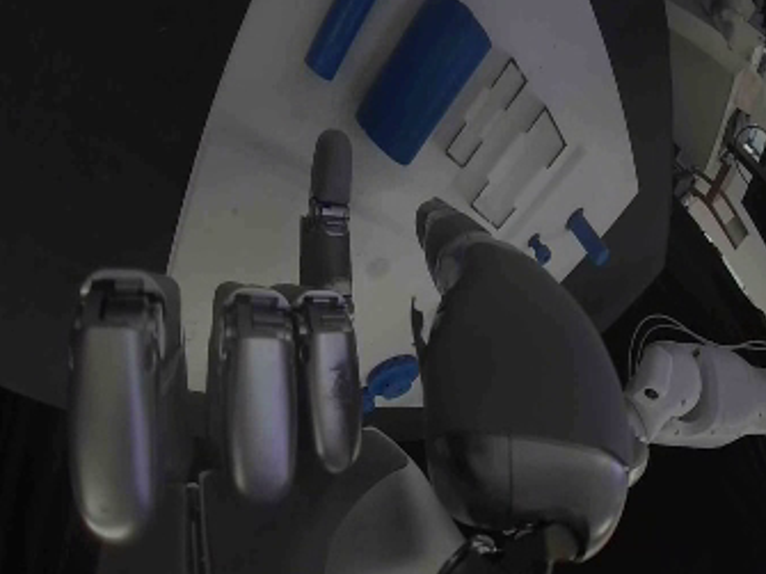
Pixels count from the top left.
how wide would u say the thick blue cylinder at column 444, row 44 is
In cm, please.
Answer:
Maybe 3.1cm.
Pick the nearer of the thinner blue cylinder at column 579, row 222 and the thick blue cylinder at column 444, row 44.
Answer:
That would be the thick blue cylinder.
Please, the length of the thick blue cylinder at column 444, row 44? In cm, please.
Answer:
Looks like 6.1cm.
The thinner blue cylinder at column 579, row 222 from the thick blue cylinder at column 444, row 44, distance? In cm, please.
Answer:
About 20.8cm, straight-line.
